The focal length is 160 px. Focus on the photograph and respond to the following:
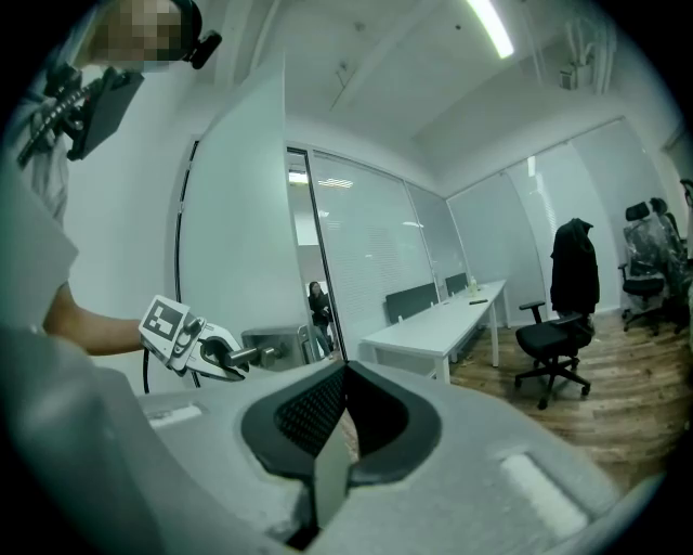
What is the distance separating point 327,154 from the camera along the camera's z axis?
128.5 cm

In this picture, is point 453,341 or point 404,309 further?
point 404,309

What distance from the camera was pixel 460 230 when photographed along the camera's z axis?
2.410 m

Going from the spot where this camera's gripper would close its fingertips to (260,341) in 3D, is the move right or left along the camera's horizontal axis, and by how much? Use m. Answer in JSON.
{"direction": "left", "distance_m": 0.166}

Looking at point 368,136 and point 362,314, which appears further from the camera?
point 368,136

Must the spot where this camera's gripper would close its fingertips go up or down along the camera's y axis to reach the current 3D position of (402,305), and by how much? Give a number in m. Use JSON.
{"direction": "down", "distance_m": 0.192}

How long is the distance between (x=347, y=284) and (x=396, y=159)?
1.977 metres

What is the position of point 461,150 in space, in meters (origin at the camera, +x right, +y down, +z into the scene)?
(1.925, -2.168, 2.050)

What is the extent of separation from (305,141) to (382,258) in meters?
1.279

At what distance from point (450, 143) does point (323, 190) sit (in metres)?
2.792

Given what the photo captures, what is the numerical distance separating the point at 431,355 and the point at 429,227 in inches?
69.09

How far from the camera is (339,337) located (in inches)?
41.07

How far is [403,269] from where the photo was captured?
1491 mm

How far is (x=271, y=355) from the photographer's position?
25.6 cm

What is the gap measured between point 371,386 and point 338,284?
3.356ft

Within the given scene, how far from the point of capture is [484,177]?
1.903m

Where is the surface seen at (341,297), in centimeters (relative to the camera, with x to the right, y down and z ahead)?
(-5.6, 14.5, 108.5)

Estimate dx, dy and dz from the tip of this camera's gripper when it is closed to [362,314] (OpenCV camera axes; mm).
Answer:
(96, 229, 1050)

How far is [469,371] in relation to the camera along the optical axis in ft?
4.300

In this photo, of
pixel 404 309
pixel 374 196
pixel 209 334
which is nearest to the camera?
pixel 209 334

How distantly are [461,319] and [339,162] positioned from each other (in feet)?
5.439

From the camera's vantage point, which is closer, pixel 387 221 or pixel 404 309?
pixel 404 309

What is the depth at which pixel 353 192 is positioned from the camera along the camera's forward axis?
1.362 m

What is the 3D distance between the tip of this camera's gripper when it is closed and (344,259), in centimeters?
107.8

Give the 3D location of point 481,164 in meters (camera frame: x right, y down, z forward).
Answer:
(2.124, -1.808, 1.888)

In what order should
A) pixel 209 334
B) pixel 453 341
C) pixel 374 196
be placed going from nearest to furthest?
pixel 209 334, pixel 453 341, pixel 374 196

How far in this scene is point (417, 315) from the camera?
1.340 m
